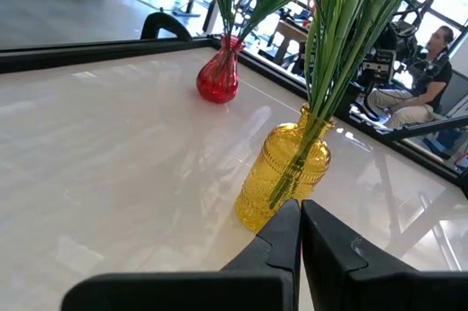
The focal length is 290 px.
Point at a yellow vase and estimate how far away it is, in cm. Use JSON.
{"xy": [291, 165], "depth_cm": 24.7}
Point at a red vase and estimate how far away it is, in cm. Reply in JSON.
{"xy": [217, 79], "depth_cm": 46.4}
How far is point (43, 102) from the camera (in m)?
0.303
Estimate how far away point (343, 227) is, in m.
0.081
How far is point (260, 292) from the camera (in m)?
0.036
